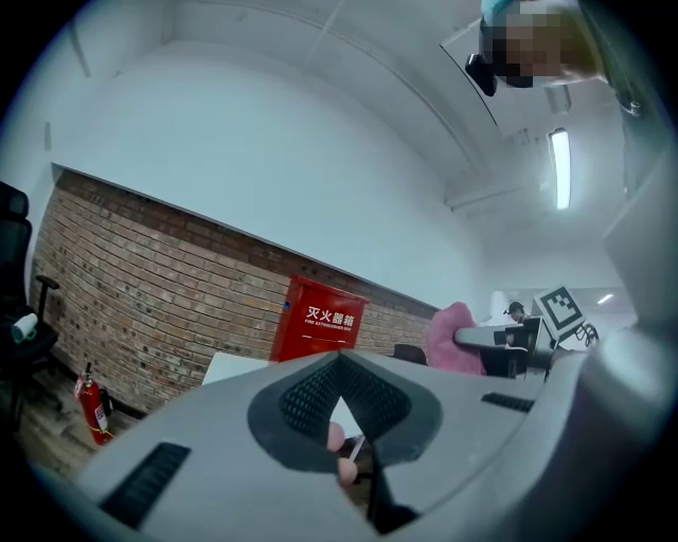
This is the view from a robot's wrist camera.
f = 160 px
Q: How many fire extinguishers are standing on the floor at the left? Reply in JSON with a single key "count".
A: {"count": 1}
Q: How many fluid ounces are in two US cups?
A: 16 fluid ounces
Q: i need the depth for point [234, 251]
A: Approx. 82.9 cm.
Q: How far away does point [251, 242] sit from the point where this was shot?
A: Approx. 87.8 cm.
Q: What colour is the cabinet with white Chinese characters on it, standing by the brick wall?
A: Red
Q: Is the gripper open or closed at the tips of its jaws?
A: Slightly open
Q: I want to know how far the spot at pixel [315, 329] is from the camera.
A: Approx. 62.7 cm.
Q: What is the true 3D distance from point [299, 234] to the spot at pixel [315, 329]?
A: Approx. 52.6 cm.
